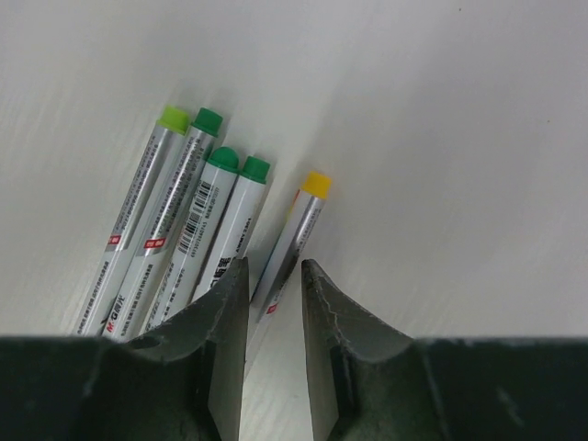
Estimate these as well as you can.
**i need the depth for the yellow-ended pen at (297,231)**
14.6 centimetres

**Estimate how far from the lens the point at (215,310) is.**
9.3 centimetres

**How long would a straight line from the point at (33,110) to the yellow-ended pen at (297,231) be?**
10.6 centimetres

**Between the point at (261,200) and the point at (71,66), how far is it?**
8.4 centimetres

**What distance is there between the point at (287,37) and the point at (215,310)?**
10.1 centimetres

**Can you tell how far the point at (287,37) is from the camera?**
14.2 centimetres

